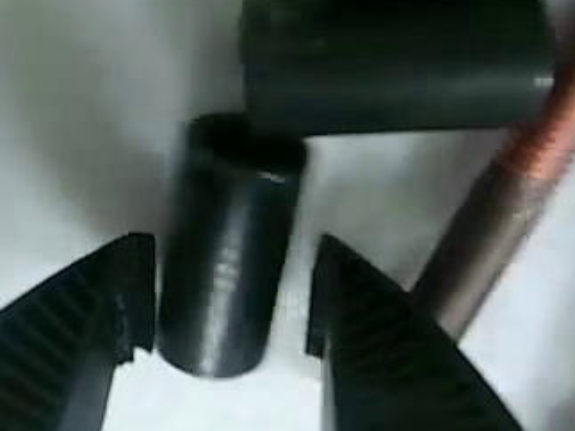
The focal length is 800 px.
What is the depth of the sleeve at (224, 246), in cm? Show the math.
Actual size ≈ 1.9 cm
Endpoints: (165, 235), (286, 259)
Apparent size = √((286 - 165)² + (259 - 235)²) = 123 px
Distance = focal length · actual size / apparent size = 800 · 1.9 / 123 = 12.4 cm
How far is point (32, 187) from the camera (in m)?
0.128
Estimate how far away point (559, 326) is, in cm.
13.4
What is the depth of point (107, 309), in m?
0.114
